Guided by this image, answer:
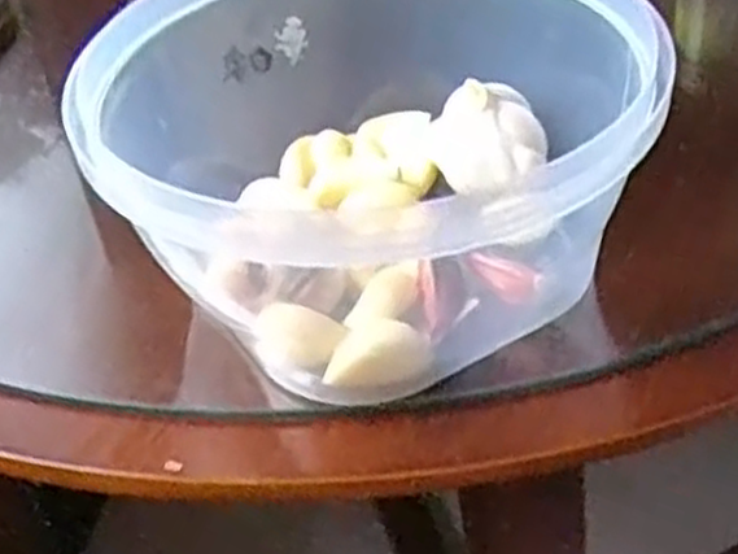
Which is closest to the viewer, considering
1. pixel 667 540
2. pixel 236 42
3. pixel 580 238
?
pixel 580 238

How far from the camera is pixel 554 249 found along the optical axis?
0.293m

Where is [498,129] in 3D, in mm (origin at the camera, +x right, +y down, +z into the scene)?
(39, -45, 310)

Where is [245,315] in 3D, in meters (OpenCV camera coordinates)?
(-0.034, 0.011, 0.288)

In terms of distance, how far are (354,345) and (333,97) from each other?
12.5 centimetres

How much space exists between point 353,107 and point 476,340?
0.384 feet

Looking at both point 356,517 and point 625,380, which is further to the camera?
point 356,517

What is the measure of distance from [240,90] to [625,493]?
1.925ft

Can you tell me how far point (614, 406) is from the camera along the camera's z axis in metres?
0.273

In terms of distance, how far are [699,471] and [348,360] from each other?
0.629m

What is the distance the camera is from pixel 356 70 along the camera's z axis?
36.3 centimetres

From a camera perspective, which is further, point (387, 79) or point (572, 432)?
point (387, 79)

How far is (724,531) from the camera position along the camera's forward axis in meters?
0.830

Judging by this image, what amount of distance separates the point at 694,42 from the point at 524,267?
238mm

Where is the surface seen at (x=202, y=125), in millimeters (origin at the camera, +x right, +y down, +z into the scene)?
(-55, -51, 342)

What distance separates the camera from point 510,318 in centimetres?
29.2

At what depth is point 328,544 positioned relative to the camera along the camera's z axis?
91.5 centimetres

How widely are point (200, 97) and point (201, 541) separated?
0.662 meters

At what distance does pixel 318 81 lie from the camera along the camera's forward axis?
36.1cm

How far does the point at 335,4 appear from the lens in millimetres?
348

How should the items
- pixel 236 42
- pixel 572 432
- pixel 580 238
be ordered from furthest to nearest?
pixel 236 42
pixel 580 238
pixel 572 432

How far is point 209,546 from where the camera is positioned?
92.3 cm
